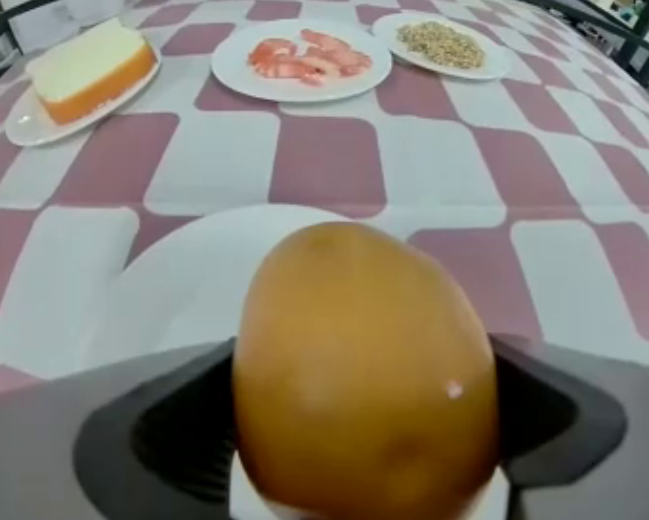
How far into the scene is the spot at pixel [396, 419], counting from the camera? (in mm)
around 62 millimeters
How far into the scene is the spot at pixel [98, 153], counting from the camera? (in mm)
around 144 millimeters
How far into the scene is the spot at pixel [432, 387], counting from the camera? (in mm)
around 64 millimeters
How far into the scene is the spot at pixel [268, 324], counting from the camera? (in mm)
around 79 millimeters
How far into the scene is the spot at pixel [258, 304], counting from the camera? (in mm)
around 86 millimeters
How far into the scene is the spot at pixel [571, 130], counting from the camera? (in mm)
around 213 millimeters
